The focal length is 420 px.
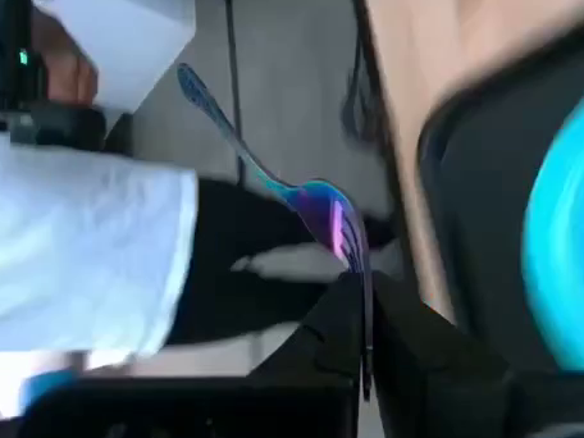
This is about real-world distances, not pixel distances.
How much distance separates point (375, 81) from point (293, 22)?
6.116 feet

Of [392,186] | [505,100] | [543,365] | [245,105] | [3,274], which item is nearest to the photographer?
[543,365]

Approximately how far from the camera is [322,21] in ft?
6.432

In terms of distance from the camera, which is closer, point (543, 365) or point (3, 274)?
point (543, 365)

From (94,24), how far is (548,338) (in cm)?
333.3

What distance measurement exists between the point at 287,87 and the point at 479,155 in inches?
73.05

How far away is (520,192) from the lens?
0.338 m

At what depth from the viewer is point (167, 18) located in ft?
9.715

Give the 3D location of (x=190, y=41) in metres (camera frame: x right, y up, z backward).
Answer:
(-0.753, 1.325, -3.158)

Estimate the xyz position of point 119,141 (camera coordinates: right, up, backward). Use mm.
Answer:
(-1667, 756, -4184)

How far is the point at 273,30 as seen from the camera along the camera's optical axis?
228.3 cm

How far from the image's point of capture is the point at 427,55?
1.410 ft

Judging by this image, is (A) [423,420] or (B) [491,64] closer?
(A) [423,420]

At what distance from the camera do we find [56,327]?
681mm

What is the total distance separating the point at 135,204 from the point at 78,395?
28.68 inches

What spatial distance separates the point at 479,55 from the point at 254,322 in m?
0.764

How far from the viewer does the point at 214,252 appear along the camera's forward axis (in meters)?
0.890

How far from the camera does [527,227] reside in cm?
30.2

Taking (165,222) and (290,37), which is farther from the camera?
(290,37)

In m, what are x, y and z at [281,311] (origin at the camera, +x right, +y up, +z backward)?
(-0.024, -0.227, -1.024)

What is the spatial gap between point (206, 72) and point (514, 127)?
279.7 centimetres

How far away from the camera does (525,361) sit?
1.056ft

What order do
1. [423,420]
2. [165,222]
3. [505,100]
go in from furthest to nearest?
[165,222]
[505,100]
[423,420]
